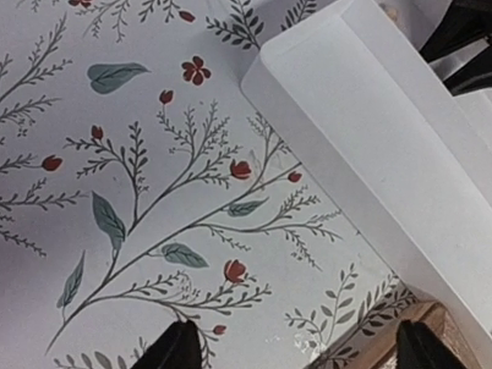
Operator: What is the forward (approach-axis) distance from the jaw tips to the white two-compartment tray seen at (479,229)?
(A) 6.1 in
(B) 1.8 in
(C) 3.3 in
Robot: A
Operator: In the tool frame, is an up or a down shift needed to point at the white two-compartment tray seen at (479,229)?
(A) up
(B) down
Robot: B
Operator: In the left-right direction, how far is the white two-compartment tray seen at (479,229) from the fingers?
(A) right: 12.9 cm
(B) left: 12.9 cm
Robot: A
